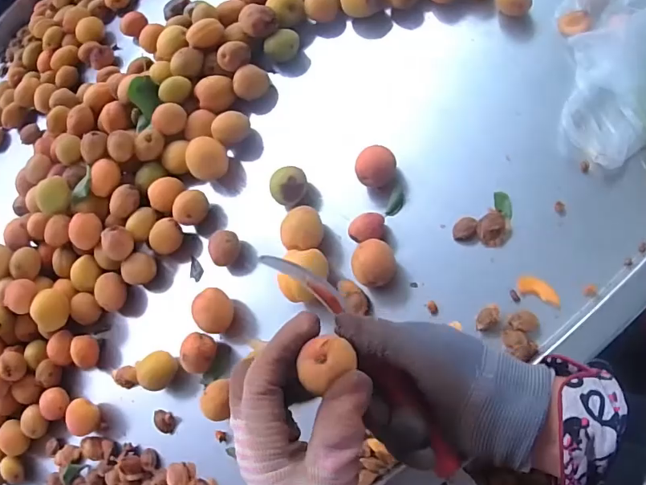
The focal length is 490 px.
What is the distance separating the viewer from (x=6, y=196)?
2.159ft

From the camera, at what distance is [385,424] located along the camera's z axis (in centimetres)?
25.9

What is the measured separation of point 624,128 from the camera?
1.266 ft

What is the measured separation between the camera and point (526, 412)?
232 mm

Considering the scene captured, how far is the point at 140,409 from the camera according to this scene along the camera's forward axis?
1.486 ft

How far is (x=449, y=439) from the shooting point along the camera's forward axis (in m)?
0.257

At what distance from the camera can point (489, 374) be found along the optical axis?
23.7cm

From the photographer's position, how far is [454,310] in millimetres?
392

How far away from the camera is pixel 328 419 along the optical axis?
232 mm
